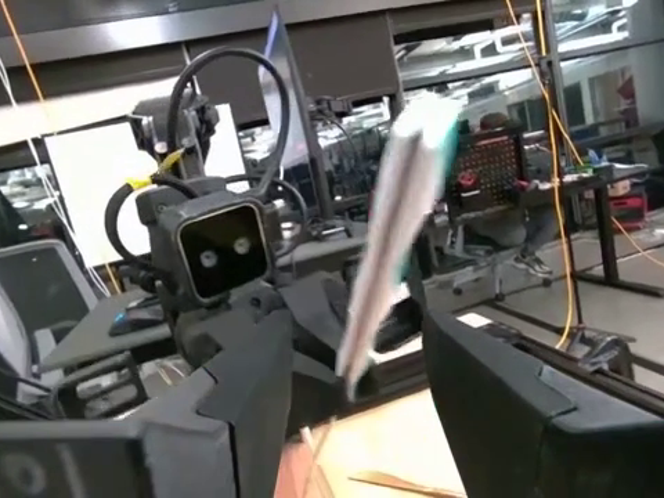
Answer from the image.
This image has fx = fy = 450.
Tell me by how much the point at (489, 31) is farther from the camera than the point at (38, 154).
79 centimetres
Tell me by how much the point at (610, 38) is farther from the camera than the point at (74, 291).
227 centimetres
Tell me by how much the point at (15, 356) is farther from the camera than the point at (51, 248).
111 centimetres
